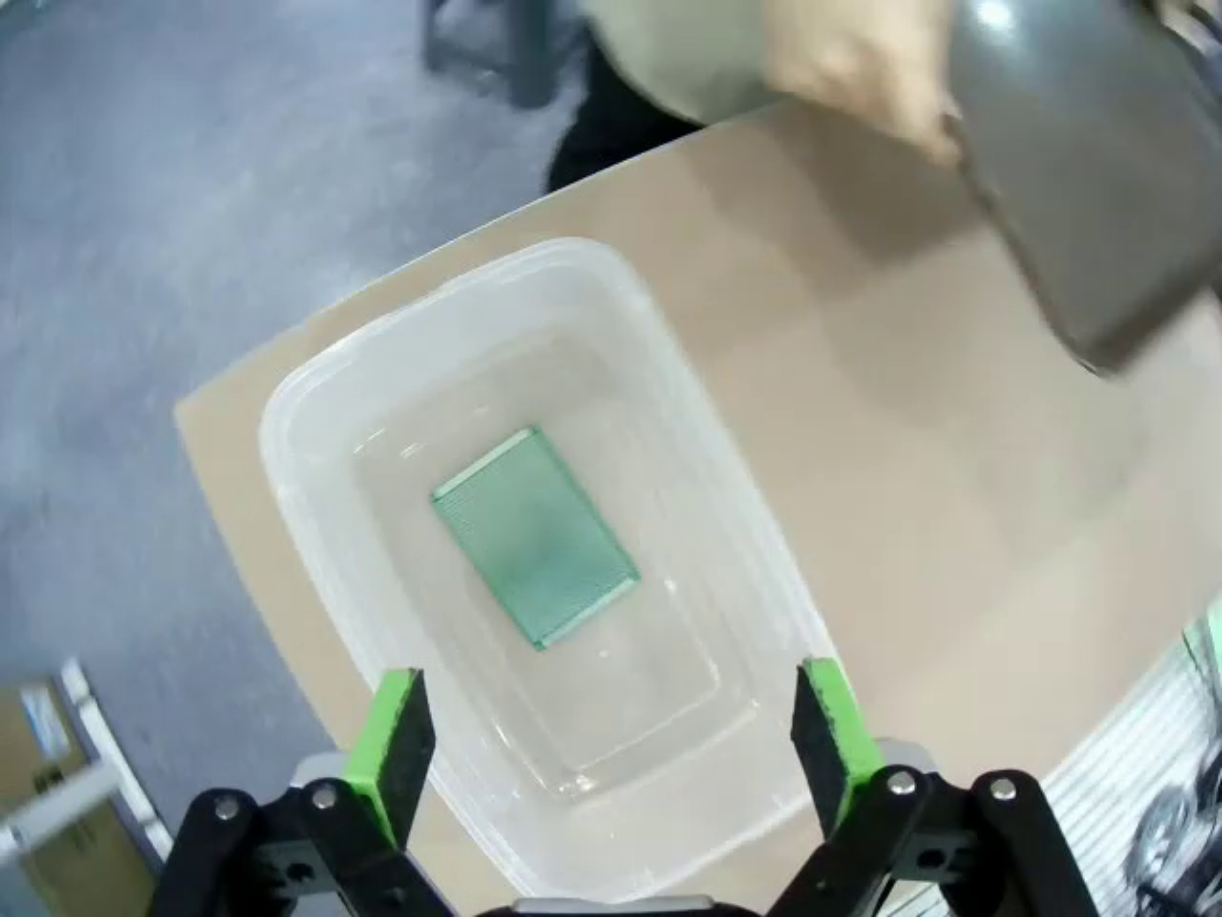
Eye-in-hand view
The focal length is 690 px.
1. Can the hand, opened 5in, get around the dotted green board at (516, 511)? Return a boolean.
true
